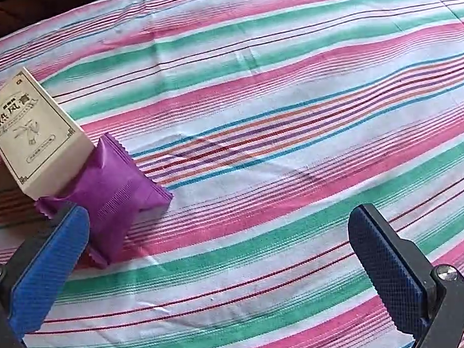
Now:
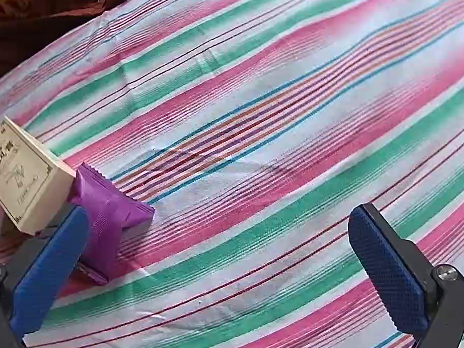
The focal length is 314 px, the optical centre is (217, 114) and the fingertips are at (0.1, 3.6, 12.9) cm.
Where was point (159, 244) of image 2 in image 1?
[174, 233]
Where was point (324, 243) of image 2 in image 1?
[344, 255]
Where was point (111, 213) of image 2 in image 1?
[131, 192]
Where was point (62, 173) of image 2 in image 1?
[84, 139]
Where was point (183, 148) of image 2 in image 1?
[212, 139]
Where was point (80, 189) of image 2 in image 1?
[101, 160]
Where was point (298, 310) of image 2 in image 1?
[310, 318]
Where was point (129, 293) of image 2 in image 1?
[131, 280]
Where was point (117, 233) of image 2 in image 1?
[133, 214]
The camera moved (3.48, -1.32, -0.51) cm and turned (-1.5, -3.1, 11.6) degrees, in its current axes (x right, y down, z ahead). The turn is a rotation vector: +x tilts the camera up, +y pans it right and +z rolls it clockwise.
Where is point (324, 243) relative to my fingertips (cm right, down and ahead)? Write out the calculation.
In image 1: (344, 255)
Lens distortion: too large to triangulate
Estimated depth ≈ 15.9 cm
Right of the camera ≈ 6.0 cm
Down from the camera ≈ 7.3 cm
From the fingertips = (right, down, depth) − fingertips = (6.0, 7.3, 15.9) − (0.1, 3.6, 12.9) = (5.9, 3.7, 3.0) cm
Between the fingers? no
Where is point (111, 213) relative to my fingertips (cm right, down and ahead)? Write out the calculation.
In image 1: (131, 192)
Lens distortion: too large to triangulate
Estimated depth ≈ 17.6 cm
Right of the camera ≈ -6.5 cm
Down from the camera ≈ 6.0 cm
From the fingertips = (right, down, depth) − fingertips = (-6.5, 6.0, 17.6) − (0.1, 3.6, 12.9) = (-6.6, 2.4, 4.7) cm
Between the fingers? no
